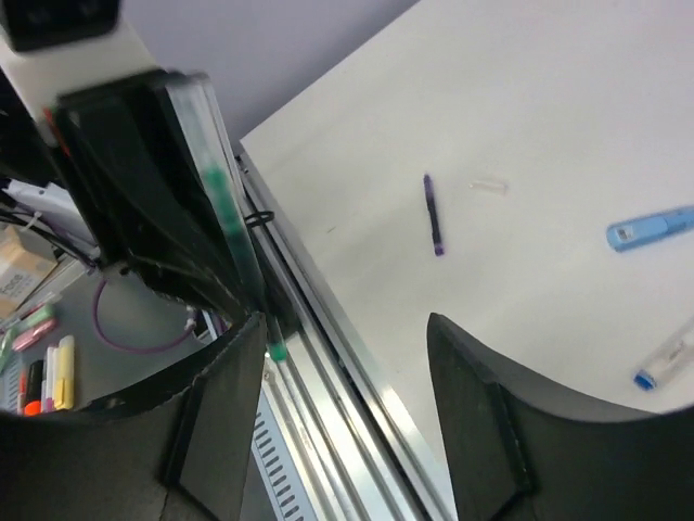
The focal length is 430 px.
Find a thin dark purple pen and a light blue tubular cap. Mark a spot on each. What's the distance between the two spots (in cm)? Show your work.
Thin dark purple pen: pixel (433, 213), depth ≈ 50.4 cm
Light blue tubular cap: pixel (651, 228), depth ≈ 39.9 cm
Difference across the image ≈ 18.9 cm
Depth difference = 50.4 - 39.9 = 10.5 cm
Straight-line distance = sqrt(difference across the image^2 + depth difference^2) = sqrt(18.9^2 + 10.5^2) = 21.6 cm
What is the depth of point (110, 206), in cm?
19.3
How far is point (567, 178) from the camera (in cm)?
46.3
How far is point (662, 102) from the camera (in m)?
0.46
